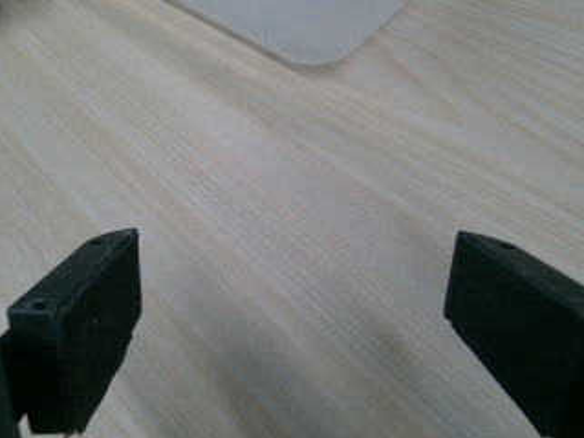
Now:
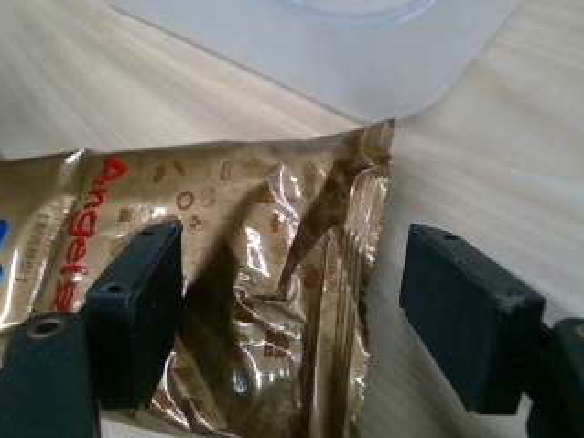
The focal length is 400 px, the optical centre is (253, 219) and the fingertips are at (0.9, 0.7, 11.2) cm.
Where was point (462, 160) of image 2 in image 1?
[361, 99]
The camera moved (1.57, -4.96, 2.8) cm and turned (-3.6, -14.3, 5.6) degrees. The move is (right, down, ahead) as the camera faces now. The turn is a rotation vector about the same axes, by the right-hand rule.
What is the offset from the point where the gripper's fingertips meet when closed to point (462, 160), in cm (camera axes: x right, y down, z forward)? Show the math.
Match in image 1: (361, 99)
Lens distortion: small
Without the rotation = (361, 99) rotated by (3.6, 14.3, -5.6) degrees = (467, 40)
Disparity in y = 40 − 160 = -120 px
Pixels from centre = 40 − 219 = -179 px
Depth = (focal length × move down − pixels from centre × move ahead) ÷ disparity = (400 × (-4.96) − (-179) × 2.8) ÷ (-120) = (-1984 − (-501.2)) ÷ (-120) = -1482.8 ÷ (-120) = 12.4 cm
Right of the camera = (x − centre x) × depth ÷ focal length = (462 − 253) × 12.4 ÷ 400 = 6.5 cm
Down from the camera = (y − centre y) × depth ÷ focal length = (160 − 219) × 12.4 ÷ 400 = -1.8 cm
From the fingertips = (right, down, depth) − fingertips = (6.5, -1.8, 12.4) − (0.9, 0.7, 11.2) = (5.6, -2.5, 1.2) cm
Between the fingers? no
